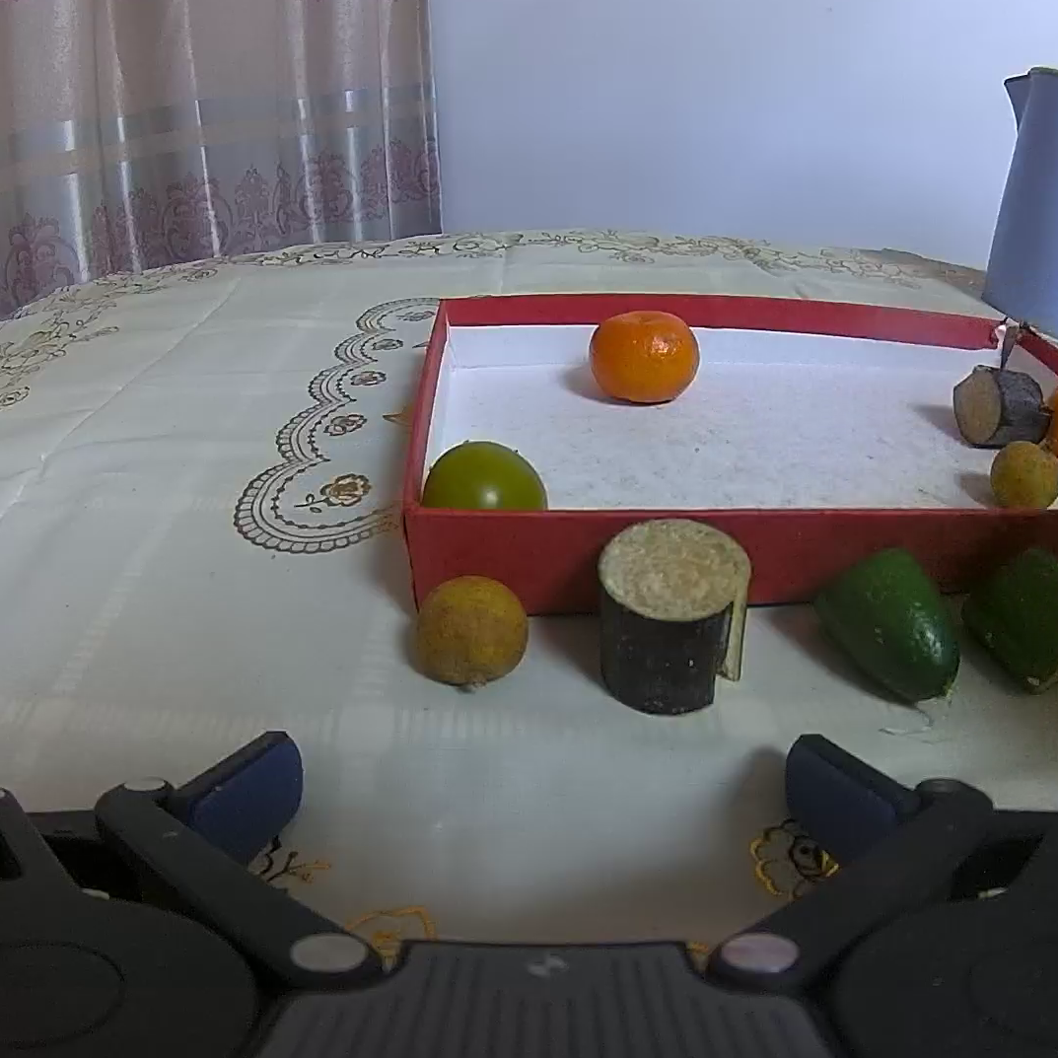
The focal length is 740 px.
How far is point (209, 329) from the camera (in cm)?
42.4
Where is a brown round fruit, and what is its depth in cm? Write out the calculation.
Location: (470, 630)
Endpoints: (415, 618), (526, 646)
Apparent size = √((526 - 415)² + (646 - 618)²) = 114 px
Real size ≈ 2.7 cm
Depth = focal length · real size / apparent size = 740 · 2.7 / 114 = 17.5 cm
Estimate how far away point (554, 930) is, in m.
0.125
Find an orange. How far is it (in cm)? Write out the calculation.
Location: (643, 356)
Endpoints: (589, 357), (700, 357)
Apparent size = 700 - 589 = 111 px
Real size ≈ 4.7 cm
Depth = focal length · real size / apparent size = 740 · 4.7 / 111 = 31.3 cm
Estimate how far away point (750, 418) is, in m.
0.298
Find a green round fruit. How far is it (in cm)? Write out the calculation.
Location: (485, 477)
Endpoints: (426, 474), (540, 477)
Apparent size = √((540 - 426)² + (477 - 474)²) = 114 px
Real size ≈ 3.1 cm
Depth = focal length · real size / apparent size = 740 · 3.1 / 114 = 20.1 cm
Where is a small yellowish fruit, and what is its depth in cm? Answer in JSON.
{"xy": [1025, 474], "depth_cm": 23.3}
